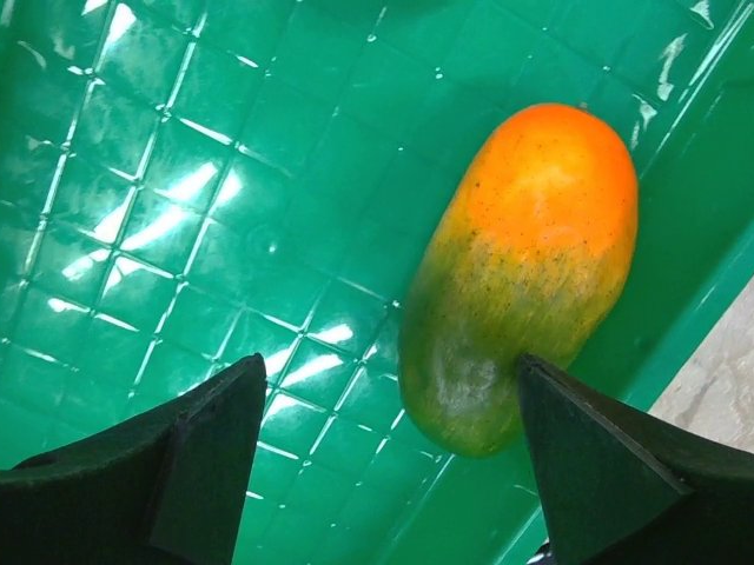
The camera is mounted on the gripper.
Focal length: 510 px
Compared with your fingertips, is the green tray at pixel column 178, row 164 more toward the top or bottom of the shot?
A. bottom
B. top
B

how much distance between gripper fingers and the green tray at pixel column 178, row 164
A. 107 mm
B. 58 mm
A

